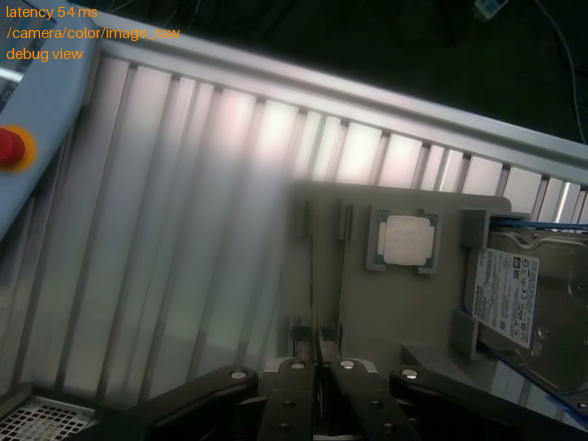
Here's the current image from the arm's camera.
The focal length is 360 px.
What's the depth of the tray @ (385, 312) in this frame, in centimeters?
About 33.4 cm.
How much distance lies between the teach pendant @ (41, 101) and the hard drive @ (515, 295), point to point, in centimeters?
39.4 cm
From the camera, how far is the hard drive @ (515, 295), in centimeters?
Around 25.9 cm.
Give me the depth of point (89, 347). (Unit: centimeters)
I'd estimate 33.4 cm.
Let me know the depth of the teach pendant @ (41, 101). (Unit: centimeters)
28.8 cm or so.
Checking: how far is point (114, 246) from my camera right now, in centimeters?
The camera is 33.1 cm from point (114, 246).
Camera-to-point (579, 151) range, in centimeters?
That's 34.1 cm.
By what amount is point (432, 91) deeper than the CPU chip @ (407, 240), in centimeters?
84.3 cm.
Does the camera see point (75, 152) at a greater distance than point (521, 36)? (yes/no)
no
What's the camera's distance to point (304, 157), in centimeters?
I'd say 33.5 cm.
